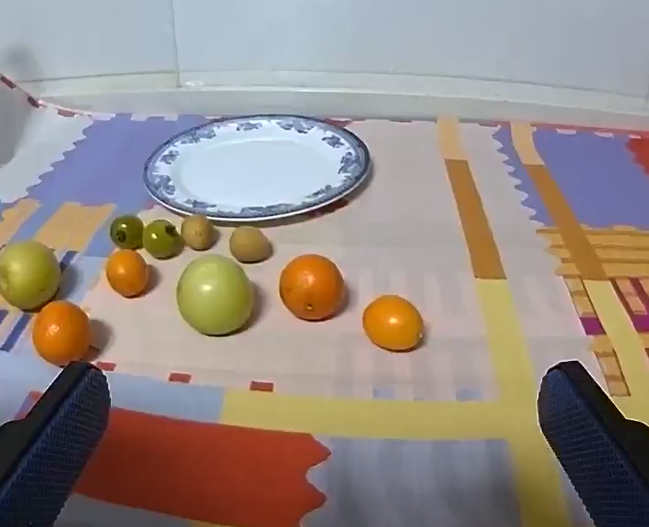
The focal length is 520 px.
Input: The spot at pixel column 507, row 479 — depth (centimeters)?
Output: 24.0
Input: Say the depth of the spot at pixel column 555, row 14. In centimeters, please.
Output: 49.8
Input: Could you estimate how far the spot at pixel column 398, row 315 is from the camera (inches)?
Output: 12.0
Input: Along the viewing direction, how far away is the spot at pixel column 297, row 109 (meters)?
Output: 0.584
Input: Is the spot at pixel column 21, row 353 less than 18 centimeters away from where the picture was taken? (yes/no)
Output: no
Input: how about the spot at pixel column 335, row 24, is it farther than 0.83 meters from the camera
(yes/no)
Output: no
